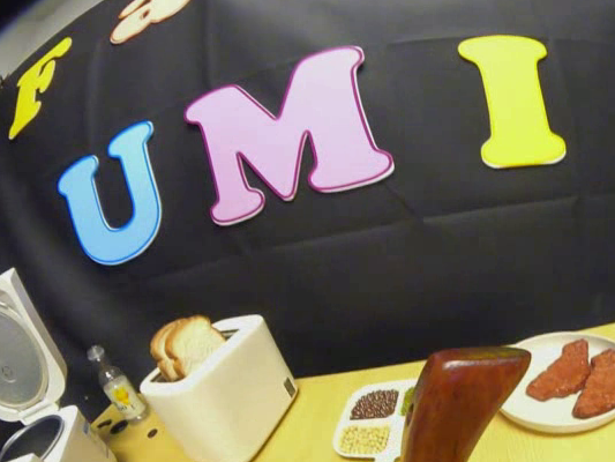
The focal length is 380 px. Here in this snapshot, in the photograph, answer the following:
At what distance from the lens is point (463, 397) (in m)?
0.08

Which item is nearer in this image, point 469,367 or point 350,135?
point 469,367

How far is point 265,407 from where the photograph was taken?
48.6 cm

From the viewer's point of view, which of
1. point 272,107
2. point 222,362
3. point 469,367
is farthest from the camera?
point 272,107

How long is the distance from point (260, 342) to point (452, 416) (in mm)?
480

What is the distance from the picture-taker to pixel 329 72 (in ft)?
2.04

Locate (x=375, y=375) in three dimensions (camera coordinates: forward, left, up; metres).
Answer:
(0.539, -0.101, -0.260)

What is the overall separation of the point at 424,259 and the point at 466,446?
0.56 m

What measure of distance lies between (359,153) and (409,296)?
0.30 meters

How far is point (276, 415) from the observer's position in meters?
0.50

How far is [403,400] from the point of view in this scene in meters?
0.43

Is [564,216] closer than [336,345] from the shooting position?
Yes

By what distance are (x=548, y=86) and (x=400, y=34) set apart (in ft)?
0.93

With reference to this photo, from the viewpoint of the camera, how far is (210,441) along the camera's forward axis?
405 mm

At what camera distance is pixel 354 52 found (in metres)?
0.60

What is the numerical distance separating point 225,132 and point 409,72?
35.1cm

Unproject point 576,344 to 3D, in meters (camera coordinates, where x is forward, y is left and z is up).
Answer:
(0.367, -0.347, -0.159)

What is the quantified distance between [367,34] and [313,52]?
10.3 cm

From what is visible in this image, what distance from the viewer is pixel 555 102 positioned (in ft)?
1.70

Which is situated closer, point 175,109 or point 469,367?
point 469,367

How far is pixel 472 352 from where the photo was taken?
0.09m

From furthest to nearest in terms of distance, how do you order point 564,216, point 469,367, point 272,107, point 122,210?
point 122,210 → point 272,107 → point 564,216 → point 469,367

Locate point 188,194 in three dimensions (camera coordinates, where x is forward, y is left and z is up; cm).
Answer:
(73.2, 24.6, 9.2)
